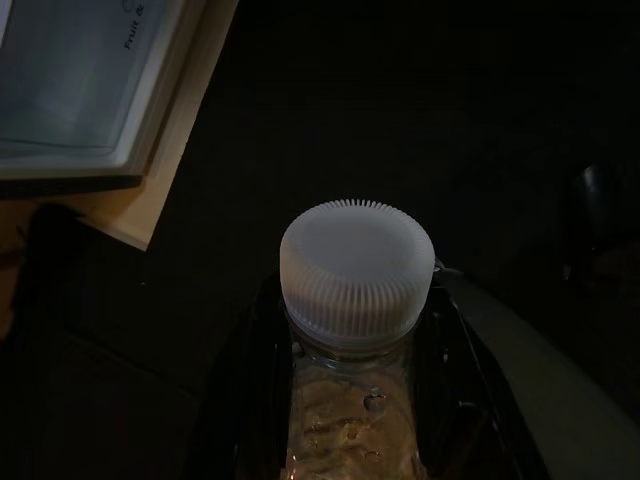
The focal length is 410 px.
What's the as-the-crow-flies distance from the surface at (283,250) to the bottle located at (352,300)? Reply in plain English.
Answer:
Somewhere around 1.7 cm.
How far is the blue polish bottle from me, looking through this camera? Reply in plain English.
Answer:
This image doesn't seem to have a blue polish bottle in it.
Distance of the surface at (49,117) relative to the surface at (316,410)? Reply in plain English.
Answer:
That's roughly 51.1 cm.
